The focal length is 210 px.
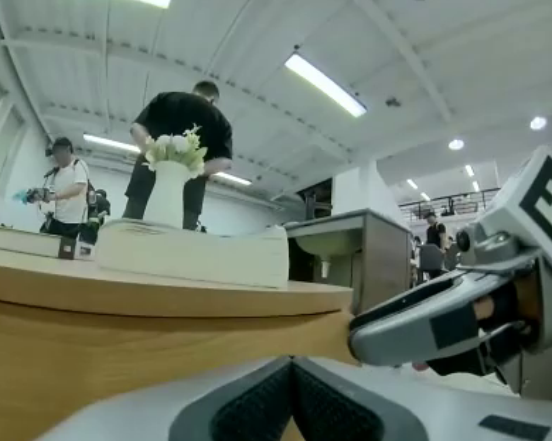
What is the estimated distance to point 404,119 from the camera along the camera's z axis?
2815mm

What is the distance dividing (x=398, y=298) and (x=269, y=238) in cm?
11.9

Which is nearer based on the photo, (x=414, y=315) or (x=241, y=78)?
(x=414, y=315)

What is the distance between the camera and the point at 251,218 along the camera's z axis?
17.225ft

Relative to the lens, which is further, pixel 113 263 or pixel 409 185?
pixel 409 185

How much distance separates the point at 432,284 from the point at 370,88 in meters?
3.11

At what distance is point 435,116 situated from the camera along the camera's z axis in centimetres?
257.1

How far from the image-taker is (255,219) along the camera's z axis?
5310 mm

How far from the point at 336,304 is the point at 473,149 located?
448.9cm

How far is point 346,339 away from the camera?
0.14m

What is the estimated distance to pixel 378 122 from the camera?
3.02 metres

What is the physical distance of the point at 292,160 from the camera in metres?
4.49

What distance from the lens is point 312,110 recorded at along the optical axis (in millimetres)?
3068

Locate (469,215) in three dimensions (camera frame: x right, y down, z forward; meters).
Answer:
(4.390, -0.268, 3.866)

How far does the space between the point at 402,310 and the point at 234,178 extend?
15.378 ft

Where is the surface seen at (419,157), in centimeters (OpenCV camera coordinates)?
(262.9, -124.9, 349.0)

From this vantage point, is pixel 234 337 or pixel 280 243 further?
pixel 280 243

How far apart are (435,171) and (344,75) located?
2856mm

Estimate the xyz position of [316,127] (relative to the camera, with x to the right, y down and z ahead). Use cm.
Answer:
(65.1, -155.3, 343.9)

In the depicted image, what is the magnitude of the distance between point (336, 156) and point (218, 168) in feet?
10.08

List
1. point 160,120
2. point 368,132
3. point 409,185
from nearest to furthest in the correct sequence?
point 160,120 → point 368,132 → point 409,185

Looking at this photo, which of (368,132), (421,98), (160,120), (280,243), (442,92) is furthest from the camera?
(368,132)

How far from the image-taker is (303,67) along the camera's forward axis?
1984 mm
